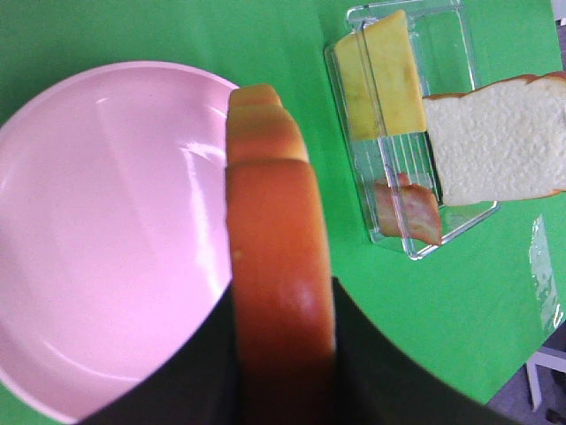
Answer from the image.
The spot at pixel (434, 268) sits 0.427 meters from the camera.
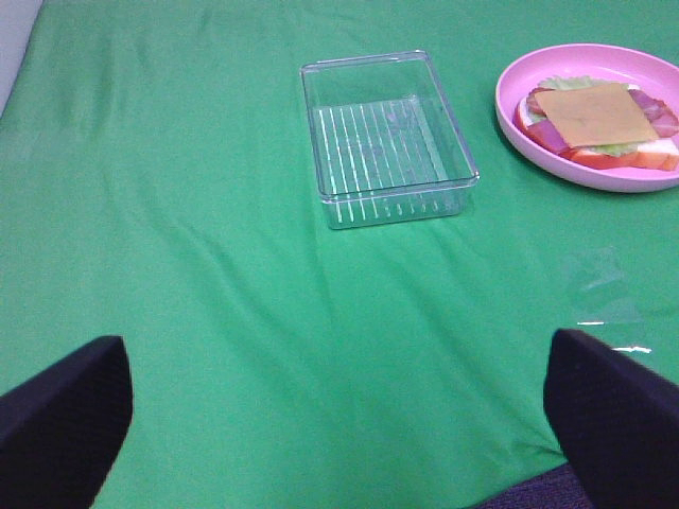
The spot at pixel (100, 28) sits 0.682 meters from the camera.
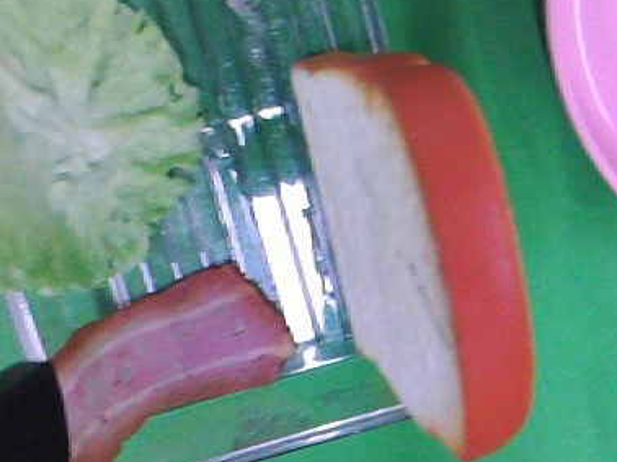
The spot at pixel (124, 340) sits 0.304 meters from the camera.
